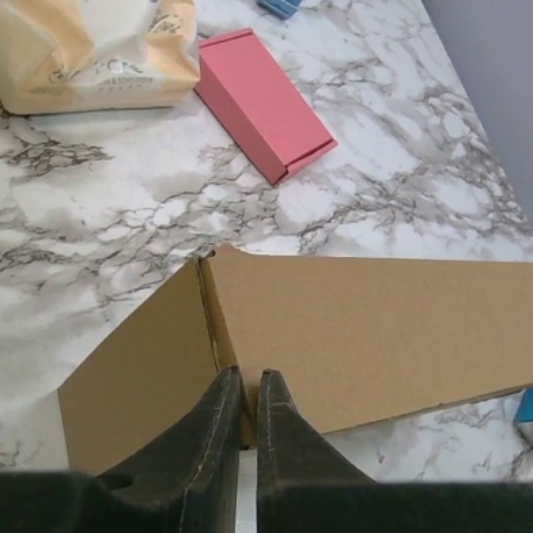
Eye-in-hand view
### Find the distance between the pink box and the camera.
44 cm.

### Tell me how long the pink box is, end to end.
13 cm.

